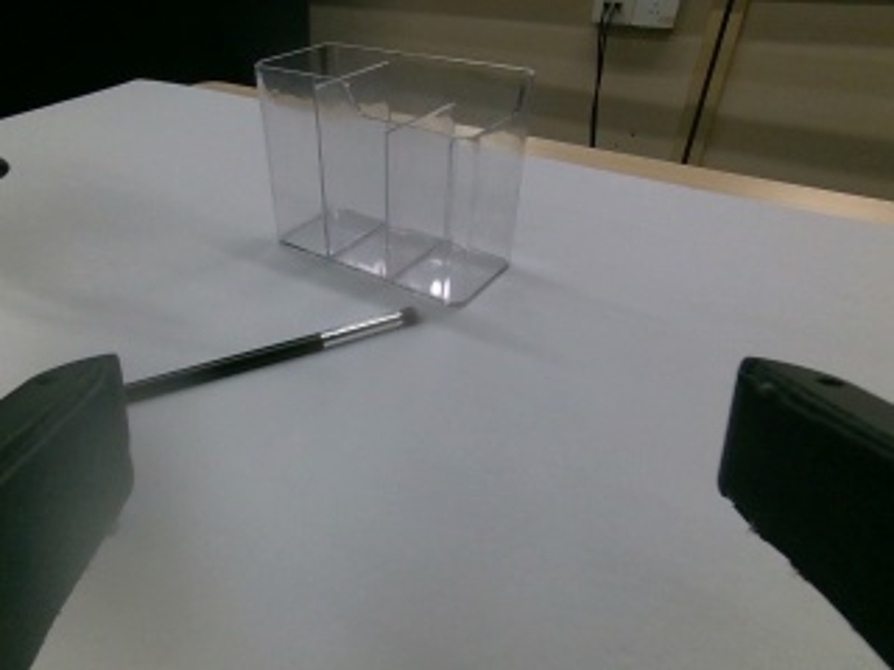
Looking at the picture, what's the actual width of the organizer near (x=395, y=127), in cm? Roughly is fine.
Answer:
13
